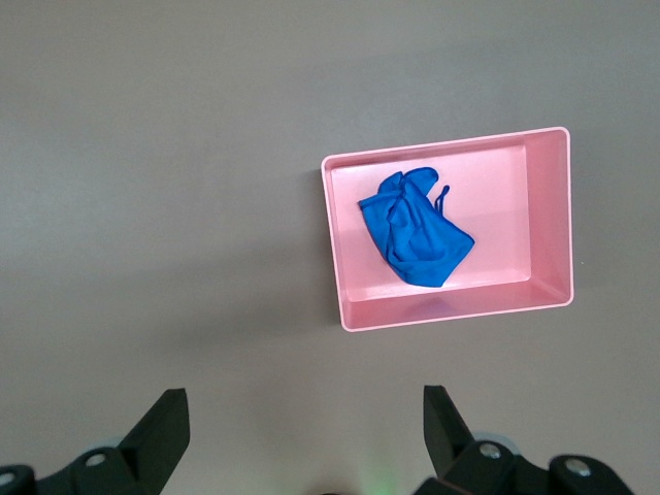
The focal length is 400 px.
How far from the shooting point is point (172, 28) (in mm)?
580

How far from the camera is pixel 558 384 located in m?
0.675

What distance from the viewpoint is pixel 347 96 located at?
0.596 meters

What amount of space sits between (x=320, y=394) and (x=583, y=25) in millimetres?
700

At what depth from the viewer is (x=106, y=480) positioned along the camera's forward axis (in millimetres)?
95

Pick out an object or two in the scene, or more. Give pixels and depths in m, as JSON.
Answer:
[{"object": "pink bin", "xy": [516, 206], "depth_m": 0.621}, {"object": "rag", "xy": [413, 228], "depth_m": 0.599}]

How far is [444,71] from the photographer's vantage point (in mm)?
588

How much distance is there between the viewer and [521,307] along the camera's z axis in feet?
1.828

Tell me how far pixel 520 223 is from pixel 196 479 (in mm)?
713

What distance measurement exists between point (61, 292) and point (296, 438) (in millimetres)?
468

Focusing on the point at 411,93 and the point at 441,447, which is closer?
the point at 441,447

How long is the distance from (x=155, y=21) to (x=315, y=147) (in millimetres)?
296

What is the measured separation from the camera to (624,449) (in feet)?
2.282

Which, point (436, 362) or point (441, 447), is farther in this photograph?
point (436, 362)

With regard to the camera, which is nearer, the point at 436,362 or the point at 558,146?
the point at 558,146

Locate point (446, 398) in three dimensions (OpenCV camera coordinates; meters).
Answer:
(0.039, 0.052, 0.137)

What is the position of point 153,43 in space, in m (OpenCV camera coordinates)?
(-0.265, -0.304, 0.584)

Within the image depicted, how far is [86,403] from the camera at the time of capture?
0.689 m
